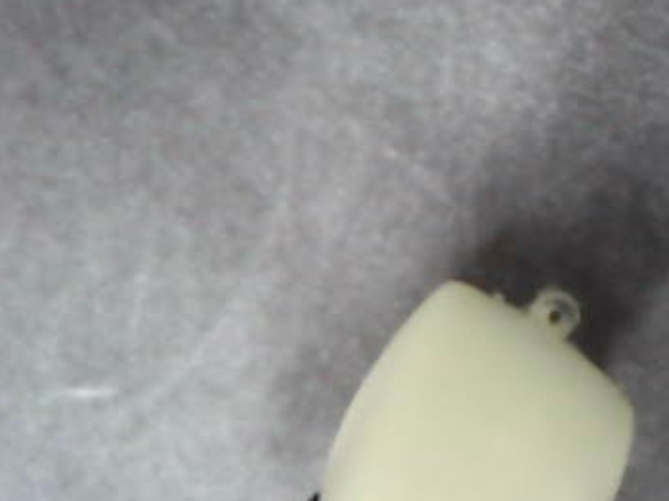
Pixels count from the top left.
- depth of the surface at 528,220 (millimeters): 120
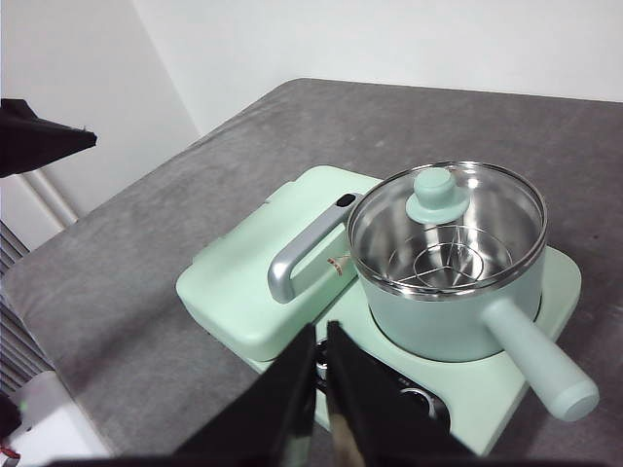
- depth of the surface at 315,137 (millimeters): 847
